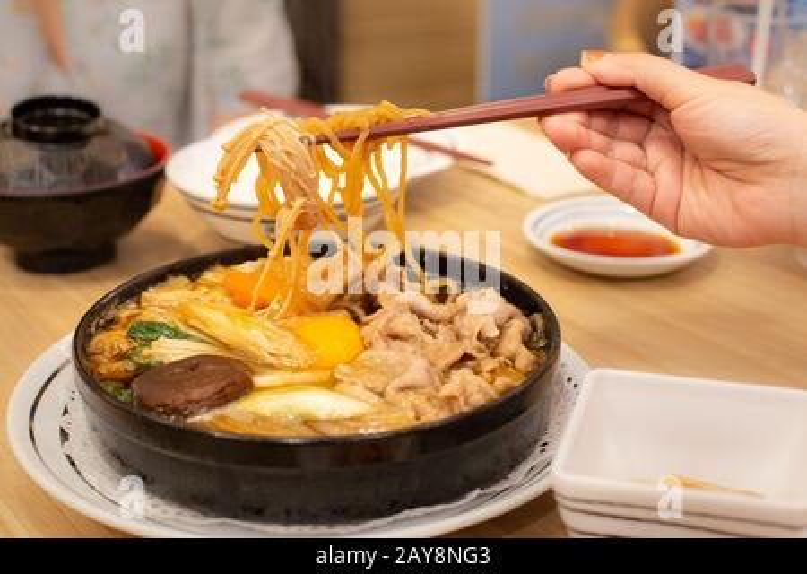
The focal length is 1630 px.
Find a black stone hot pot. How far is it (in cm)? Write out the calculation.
Pixel: (318, 460)
Edge pixels: (95, 431), (533, 445)
Size in the image = √((533 - 95)² + (445 - 431)²) = 438 px
Real size ≈ 17.0 cm
Depth = focal length × real size / size in the image = 1630 × 17.0 / 438 = 63.3 cm
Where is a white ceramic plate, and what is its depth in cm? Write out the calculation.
Pixel: (603, 221)
Edge pixels: (524, 219), (703, 255)
Size in the image = √((703 - 524)² + (255 - 219)²) = 183 px
Real size ≈ 10.5 cm
Depth = focal length × real size / size in the image = 1630 × 10.5 / 183 = 93.5 cm
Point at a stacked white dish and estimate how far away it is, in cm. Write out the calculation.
Pixel: (244, 201)
Edge pixels: (173, 183), (452, 162)
Size in the image = √((452 - 173)² + (183 - 162)²) = 280 px
Real size ≈ 16.2 cm
Depth = focal length × real size / size in the image = 1630 × 16.2 / 280 = 94.3 cm
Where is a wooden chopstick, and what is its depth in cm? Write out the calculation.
Pixel: (528, 108)
Edge pixels: (312, 140), (750, 72)
Size in the image = √((750 - 312)² + (140 - 72)²) = 443 px
Real size ≈ 20.0 cm
Depth = focal length × real size / size in the image = 1630 × 20.0 / 443 = 73.6 cm
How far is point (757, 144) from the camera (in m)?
0.752
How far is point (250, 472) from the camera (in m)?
0.626
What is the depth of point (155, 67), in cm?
126.2
